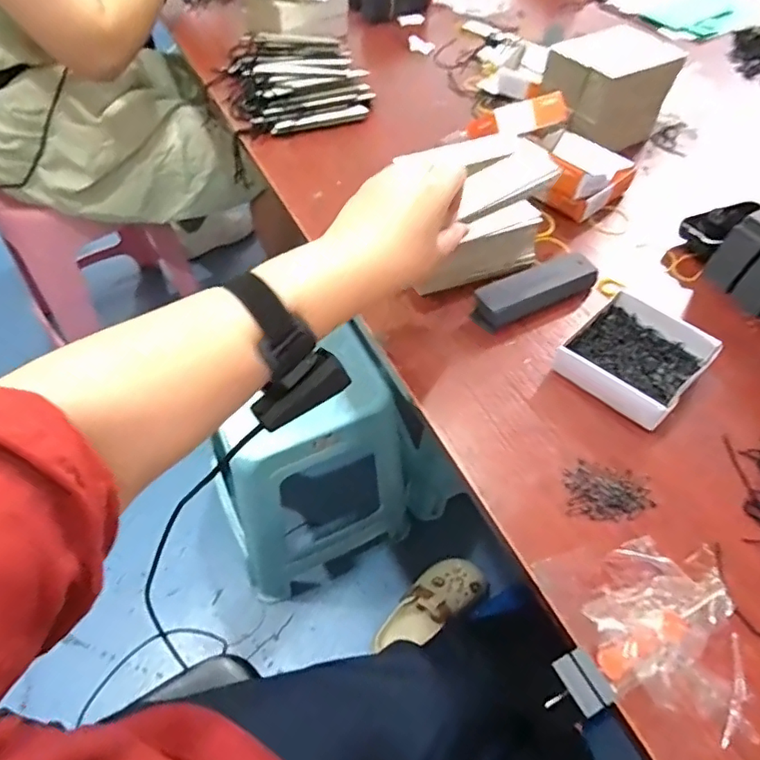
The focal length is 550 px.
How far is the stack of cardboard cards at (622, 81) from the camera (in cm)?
69.3
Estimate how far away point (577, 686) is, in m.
0.32
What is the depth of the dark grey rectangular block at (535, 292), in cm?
52.5
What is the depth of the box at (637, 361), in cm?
47.7
